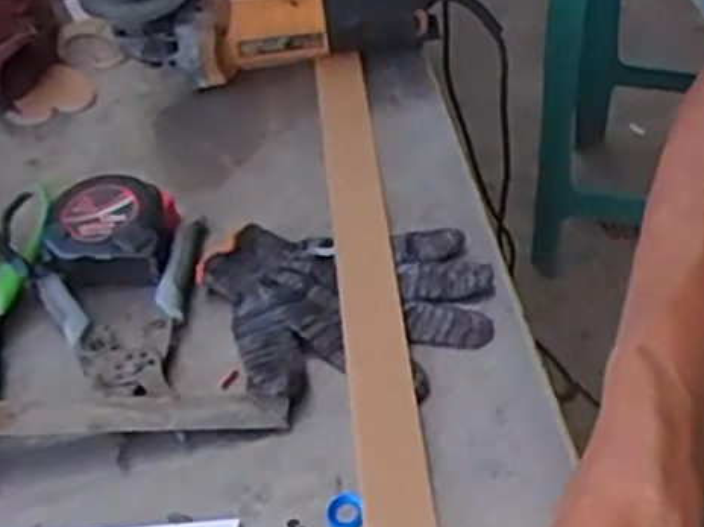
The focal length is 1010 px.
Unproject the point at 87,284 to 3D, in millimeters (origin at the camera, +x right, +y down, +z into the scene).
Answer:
(-180, 14, 728)

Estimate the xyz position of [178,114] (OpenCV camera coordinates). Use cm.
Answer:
(-14.3, -12.5, 86.7)

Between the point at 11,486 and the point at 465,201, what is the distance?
1.144 ft

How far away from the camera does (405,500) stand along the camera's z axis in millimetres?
572

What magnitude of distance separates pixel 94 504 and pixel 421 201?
29.9cm

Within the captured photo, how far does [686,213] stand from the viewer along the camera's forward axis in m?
0.340

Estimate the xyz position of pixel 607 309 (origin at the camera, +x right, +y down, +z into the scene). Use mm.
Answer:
(434, 78, 1688)

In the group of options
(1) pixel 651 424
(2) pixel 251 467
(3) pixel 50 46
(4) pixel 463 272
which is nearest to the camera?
(1) pixel 651 424

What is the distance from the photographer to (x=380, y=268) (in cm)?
69.2

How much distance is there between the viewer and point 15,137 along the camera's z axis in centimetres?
81.7

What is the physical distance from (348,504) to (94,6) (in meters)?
0.465

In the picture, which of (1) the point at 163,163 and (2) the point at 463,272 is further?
(1) the point at 163,163

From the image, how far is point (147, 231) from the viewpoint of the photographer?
0.705 m

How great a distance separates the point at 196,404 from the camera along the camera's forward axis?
63.0 centimetres

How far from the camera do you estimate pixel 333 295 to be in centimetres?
68.3

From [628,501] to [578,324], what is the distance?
4.823 ft

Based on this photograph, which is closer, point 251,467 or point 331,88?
point 251,467

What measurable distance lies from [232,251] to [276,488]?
184mm

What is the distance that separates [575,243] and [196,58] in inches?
38.86

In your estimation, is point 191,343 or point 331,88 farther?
point 331,88

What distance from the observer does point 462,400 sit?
61.4 cm

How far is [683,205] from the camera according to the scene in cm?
34.3

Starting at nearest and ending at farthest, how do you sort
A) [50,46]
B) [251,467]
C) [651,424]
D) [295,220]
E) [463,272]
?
[651,424]
[251,467]
[463,272]
[295,220]
[50,46]
